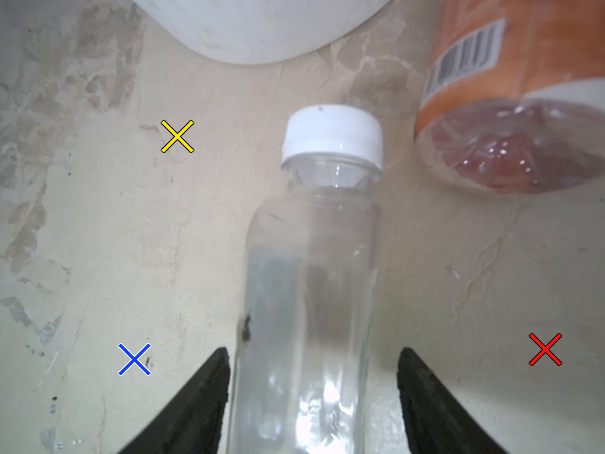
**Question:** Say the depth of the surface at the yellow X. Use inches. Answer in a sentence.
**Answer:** I'd estimate 6.8 inches.

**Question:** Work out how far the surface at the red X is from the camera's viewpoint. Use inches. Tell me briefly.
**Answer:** 4.1 inches.

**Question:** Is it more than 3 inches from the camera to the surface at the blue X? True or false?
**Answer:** true

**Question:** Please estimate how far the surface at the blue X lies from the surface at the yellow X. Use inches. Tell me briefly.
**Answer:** About 5.5 inches apart.

